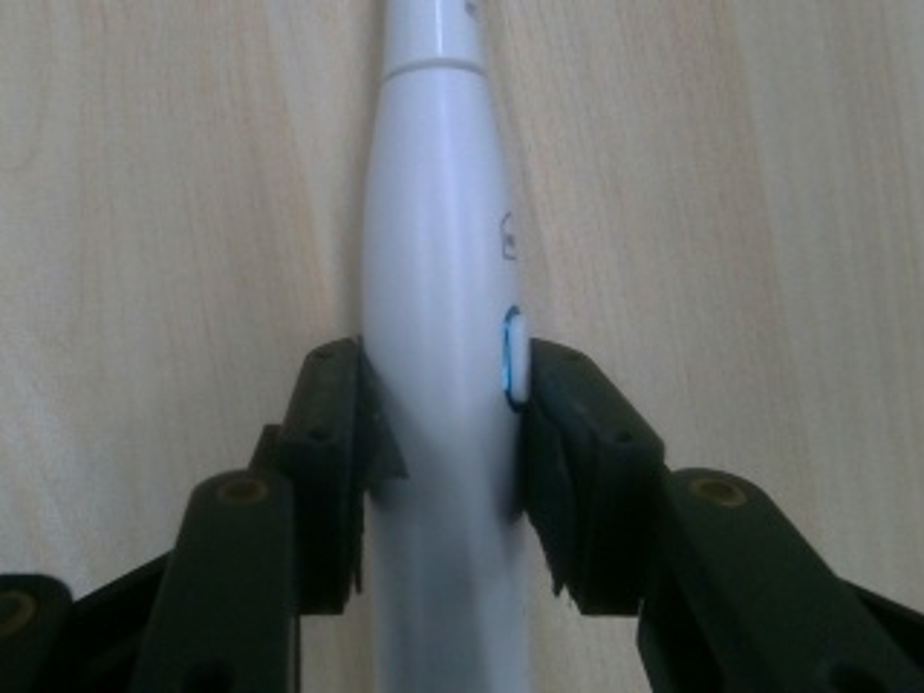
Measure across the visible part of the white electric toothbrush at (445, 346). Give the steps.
True size ≈ 2.3 cm
Edges: (365, 346), (526, 346)
Size in pixels = 526 − 365 = 161 px
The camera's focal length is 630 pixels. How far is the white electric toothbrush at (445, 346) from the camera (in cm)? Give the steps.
Depth = focal length × true size / size in pixels = 630 × 2.3 / 161 = 9.0 cm
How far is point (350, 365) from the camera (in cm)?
8.8
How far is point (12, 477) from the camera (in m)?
0.112
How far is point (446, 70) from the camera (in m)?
0.083
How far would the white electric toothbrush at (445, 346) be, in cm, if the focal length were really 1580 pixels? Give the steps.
Depth = focal length × true size / size in pixels = 1580 × 2.3 / 161 = 22.6 cm
